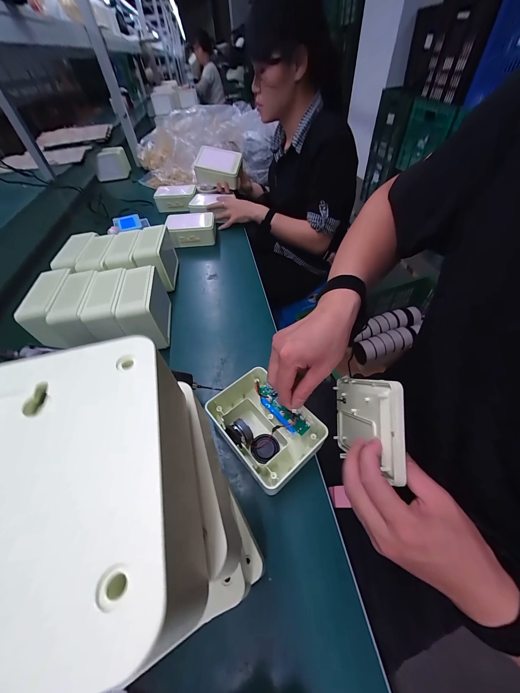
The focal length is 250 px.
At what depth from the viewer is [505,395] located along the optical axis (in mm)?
251

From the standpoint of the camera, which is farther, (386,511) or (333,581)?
(333,581)

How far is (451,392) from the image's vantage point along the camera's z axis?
10.79 inches

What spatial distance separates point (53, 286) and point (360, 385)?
0.547 meters

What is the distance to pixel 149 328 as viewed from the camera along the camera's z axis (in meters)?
0.424

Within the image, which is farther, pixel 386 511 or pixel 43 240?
pixel 43 240

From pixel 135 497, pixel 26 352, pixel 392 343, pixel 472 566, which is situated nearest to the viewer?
pixel 135 497

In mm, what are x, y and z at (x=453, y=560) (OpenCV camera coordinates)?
(148, 164, 189)

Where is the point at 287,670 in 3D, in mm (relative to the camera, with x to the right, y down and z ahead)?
(26, 304, 232)

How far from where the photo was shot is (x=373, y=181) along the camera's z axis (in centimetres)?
214.4

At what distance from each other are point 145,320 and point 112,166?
1258 mm

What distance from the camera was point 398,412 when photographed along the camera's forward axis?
0.241 meters

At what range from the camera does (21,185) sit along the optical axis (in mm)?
1164

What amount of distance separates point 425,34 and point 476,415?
2.422 meters

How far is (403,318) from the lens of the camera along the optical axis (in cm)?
111.5

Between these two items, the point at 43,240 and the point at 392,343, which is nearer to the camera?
the point at 392,343

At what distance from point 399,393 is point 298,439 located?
0.161 meters

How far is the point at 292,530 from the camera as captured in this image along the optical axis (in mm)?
341

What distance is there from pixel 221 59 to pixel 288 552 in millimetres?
990

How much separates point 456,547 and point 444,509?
0.026 m

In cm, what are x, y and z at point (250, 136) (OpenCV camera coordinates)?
(-4.5, -98.1, 115.1)

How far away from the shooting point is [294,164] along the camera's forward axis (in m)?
0.694

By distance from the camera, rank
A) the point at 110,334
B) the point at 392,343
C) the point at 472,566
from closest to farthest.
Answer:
1. the point at 472,566
2. the point at 110,334
3. the point at 392,343
